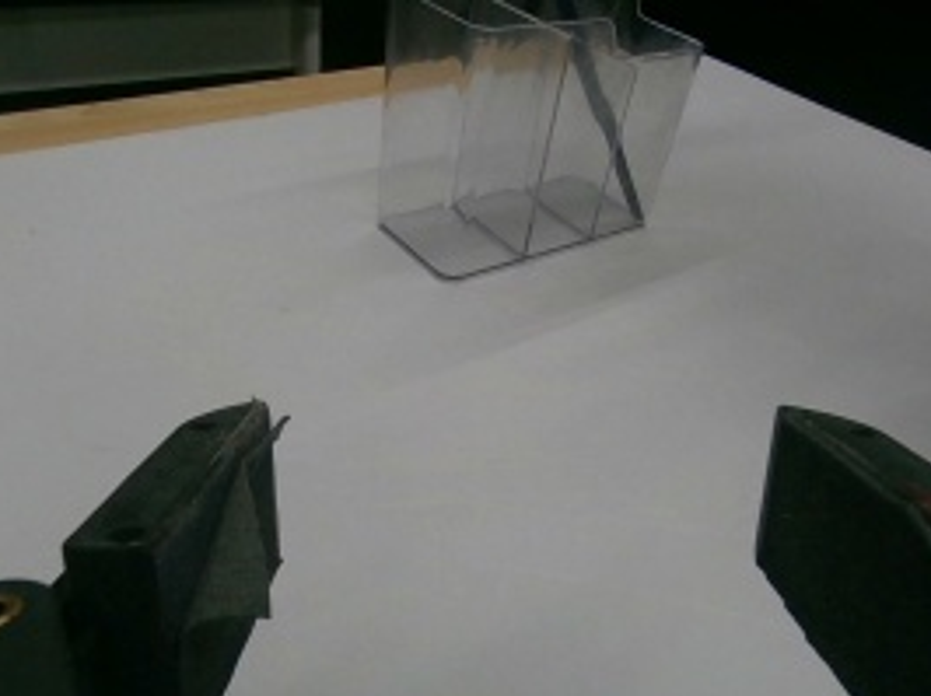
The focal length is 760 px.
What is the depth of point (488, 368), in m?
0.28
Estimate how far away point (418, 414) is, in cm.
26.1
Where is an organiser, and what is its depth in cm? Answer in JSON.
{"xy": [540, 85], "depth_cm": 28.1}
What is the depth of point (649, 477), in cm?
25.2
